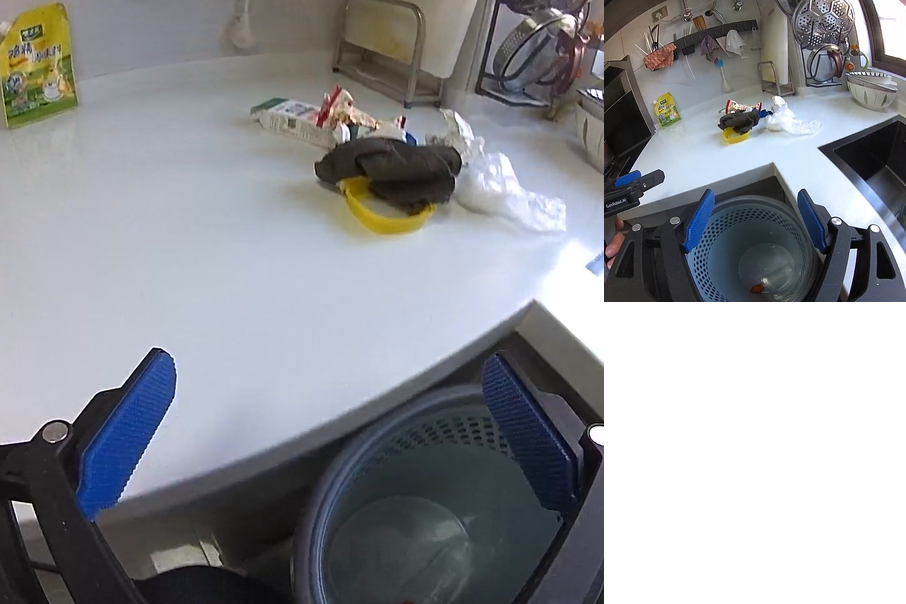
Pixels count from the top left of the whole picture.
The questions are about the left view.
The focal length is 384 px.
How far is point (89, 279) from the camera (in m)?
0.228
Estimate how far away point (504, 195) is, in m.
0.334
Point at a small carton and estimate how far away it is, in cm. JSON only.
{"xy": [292, 118], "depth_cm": 41.9}
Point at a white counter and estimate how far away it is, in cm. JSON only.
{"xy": [142, 265], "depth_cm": 24.6}
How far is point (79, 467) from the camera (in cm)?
5.7
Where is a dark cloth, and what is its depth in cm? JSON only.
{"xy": [392, 168], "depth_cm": 30.7}
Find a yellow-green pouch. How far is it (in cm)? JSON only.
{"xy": [36, 68], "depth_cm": 40.3}
